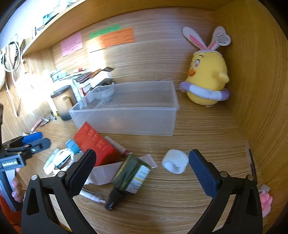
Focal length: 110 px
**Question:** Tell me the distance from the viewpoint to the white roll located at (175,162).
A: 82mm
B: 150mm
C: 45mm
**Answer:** B: 150mm

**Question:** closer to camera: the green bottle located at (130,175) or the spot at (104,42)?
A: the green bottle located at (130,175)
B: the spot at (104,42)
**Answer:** A: the green bottle located at (130,175)

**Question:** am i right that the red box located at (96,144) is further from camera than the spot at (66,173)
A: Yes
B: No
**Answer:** A: Yes

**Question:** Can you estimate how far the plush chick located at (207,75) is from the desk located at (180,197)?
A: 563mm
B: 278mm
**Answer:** B: 278mm

